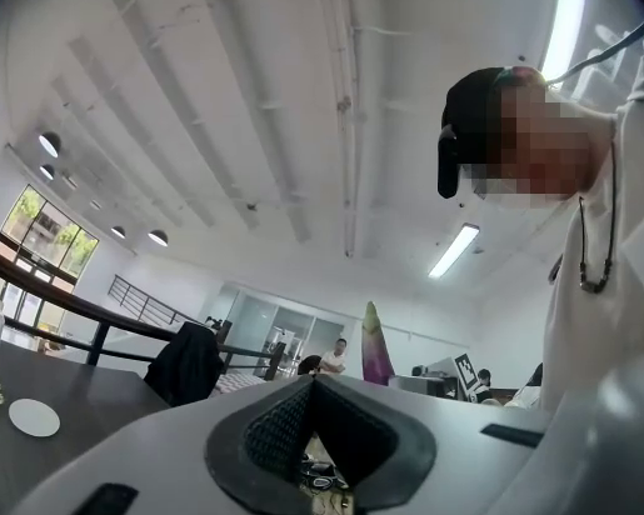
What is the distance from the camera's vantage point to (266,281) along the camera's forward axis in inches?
164.36

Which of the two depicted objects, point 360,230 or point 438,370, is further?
point 360,230

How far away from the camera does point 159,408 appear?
523 mm

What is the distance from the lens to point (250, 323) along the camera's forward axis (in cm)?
515.0

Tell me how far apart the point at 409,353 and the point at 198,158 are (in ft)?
17.458

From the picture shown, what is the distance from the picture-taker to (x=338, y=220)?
11.543 feet

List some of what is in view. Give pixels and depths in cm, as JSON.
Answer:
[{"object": "eggplant", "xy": [377, 345], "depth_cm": 22.7}]

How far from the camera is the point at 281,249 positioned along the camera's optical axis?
4545 mm

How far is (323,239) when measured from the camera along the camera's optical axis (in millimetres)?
4168

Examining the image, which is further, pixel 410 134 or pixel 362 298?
pixel 362 298

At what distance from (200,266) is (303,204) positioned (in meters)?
3.404

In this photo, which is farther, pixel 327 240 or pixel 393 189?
pixel 327 240

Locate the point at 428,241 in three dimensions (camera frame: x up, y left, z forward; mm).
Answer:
(290, -1756, 2944)

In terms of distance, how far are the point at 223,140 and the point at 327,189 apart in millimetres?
1954

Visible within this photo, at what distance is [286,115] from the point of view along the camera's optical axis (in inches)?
85.31

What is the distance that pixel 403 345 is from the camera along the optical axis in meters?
3.031

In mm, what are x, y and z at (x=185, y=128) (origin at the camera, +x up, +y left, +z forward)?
(2217, 2189, 2443)

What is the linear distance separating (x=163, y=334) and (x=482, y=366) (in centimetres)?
454.0
